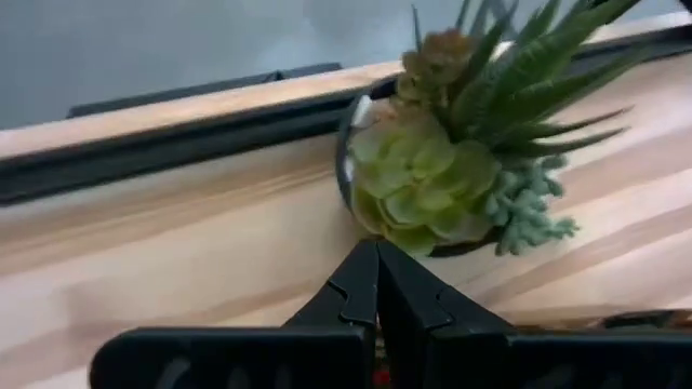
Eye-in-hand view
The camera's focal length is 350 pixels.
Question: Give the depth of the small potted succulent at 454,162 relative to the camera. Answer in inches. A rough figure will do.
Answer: Around 6 inches.

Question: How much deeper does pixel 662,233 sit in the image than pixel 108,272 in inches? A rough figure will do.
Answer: Around 3 inches.

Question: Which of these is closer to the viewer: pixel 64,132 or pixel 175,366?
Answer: Pixel 175,366.

